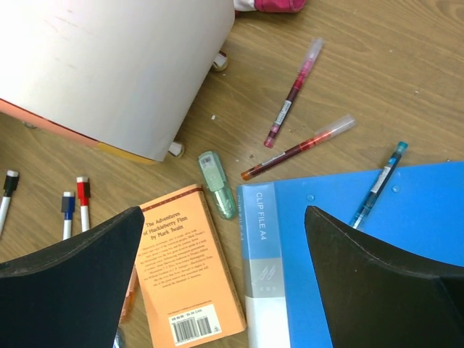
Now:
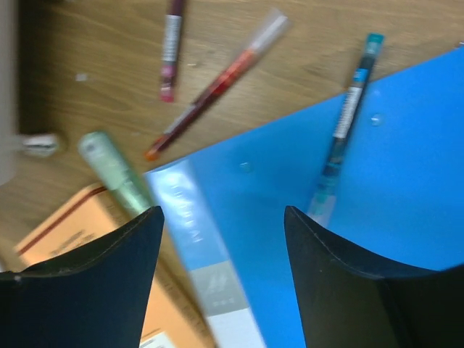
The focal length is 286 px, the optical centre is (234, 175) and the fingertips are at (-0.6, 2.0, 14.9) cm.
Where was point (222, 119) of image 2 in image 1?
[298, 166]
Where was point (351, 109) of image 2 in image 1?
[384, 178]
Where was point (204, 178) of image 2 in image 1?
[280, 198]
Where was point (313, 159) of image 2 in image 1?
[354, 202]
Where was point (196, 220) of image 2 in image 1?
[266, 224]
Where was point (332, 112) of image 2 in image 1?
[370, 177]
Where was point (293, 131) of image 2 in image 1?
[345, 183]
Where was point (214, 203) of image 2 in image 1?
[283, 215]
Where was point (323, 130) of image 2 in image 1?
[363, 186]
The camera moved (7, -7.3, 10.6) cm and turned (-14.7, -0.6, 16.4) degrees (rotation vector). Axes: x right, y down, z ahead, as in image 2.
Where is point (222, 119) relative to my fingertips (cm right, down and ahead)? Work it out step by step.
In image 1: (298, 166)
Lens distortion: small
With the camera's turn undone = (298, 166) rotated by (14.7, 0.6, -16.4) degrees = (288, 72)
Disparity in x = 288 − 222 = 66 px
Pixels from centre = 288 − 234 = 54 px
Depth = (focal length × move right − pixels from centre × move ahead) / disparity = (286 × 7 − 54 × 10.6) / 66 = (2002 − 572.4) / 66 = 1429.6 / 66 = 21.7 cm
Right of the camera = (x − centre x) × depth / focal length = (222 − 234) × 21.7 / 286 = -0.9 cm
Down from the camera = (y − centre y) × depth / focal length = (119 − 175) × 21.7 / 286 = -4.2 cm
Offset = (right, down, depth) − fingertips = (-0.9, -4.2, 21.7) − (-0.6, 2.0, 14.9) = (-0.3, -6.2, 6.8) cm
Would the fingertips close on that exact spot? no
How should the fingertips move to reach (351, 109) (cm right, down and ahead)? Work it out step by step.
In image 1: (384, 178)
Lens distortion: small
With the camera's turn undone = (384, 178) rotated by (14.7, 0.6, -16.4) degrees = (379, 58)
Disparity in y = 58 − 109 = -51 px
Pixels from centre = 58 − 175 = -117 px
Depth = (focal length × move down − pixels from centre × move ahead) / disparity = (286 × (-7.3) − (-117) × 10.6) / (-51) = (-2087.8 − (-1240.2)) / (-51) = -847.6 / (-51) = 16.6 cm
Right of the camera = (x − centre x) × depth / focal length = (351 − 234) × 16.6 / 286 = 6.8 cm
Down from the camera = (y − centre y) × depth / focal length = (109 − 175) × 16.6 / 286 = -3.8 cm
Offset = (right, down, depth) − fingertips = (6.8, -3.8, 16.6) − (-0.6, 2.0, 14.9) = (7.4, -5.8, 1.7) cm
Would the fingertips close on that exact spot? no
